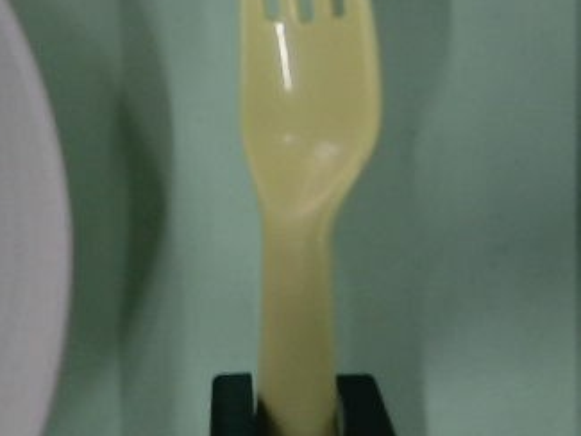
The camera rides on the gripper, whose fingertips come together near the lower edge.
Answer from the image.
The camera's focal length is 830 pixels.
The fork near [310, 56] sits 2.8 inches from the gripper's fingertips.
